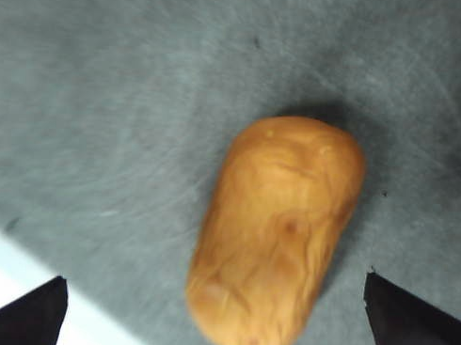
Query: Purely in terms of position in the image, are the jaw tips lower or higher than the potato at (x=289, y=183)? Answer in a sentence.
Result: The jaw tips are lower in the image.
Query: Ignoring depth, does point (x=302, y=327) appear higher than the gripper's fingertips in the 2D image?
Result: No.
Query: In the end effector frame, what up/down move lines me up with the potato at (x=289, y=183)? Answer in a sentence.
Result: That's 2.6 cm up, gripper frame.
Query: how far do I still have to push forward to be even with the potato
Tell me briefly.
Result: Around 1.8 cm forward.
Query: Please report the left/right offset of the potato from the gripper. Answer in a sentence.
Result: It comes to 2.2 cm right.
